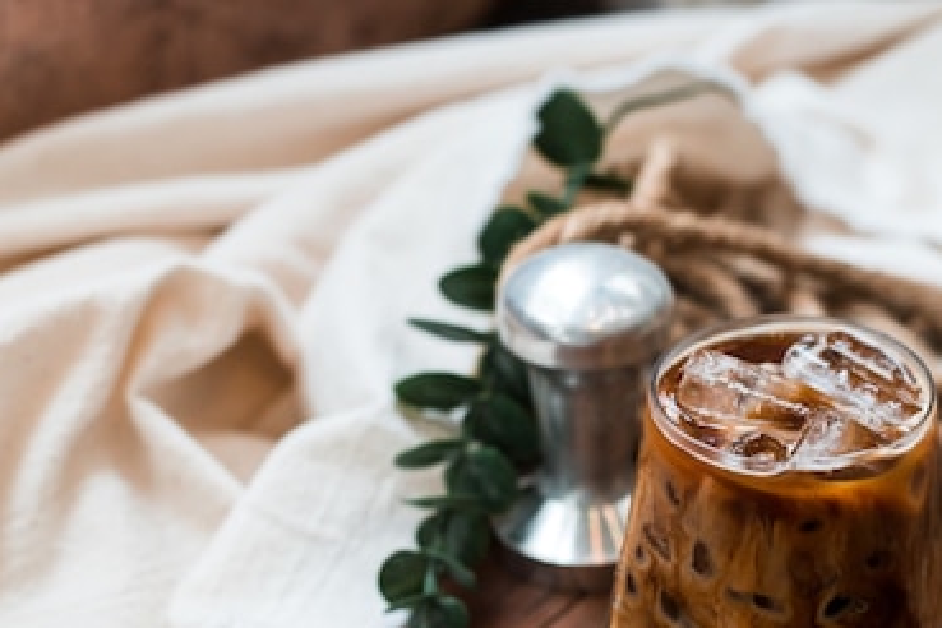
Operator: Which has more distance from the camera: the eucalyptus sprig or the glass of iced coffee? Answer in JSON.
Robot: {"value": "eucalyptus sprig"}
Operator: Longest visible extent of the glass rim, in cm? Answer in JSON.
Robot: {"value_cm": 7.4}
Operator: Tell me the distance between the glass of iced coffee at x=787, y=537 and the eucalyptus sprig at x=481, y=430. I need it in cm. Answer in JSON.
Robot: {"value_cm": 15.1}
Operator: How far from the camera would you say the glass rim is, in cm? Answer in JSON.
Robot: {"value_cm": 74.1}
